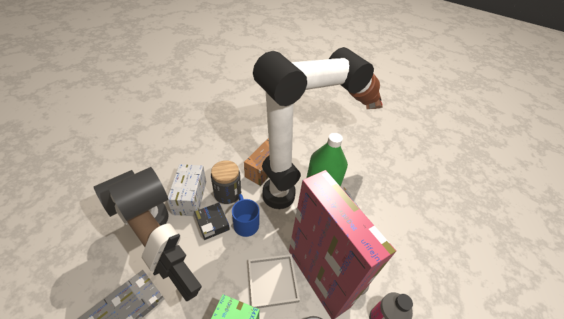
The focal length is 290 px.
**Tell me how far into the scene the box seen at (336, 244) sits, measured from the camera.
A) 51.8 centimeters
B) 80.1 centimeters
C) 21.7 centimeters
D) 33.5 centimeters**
A

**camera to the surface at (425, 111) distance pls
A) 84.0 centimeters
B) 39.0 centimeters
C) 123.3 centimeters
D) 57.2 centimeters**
C

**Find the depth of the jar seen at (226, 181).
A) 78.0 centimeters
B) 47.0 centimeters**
A

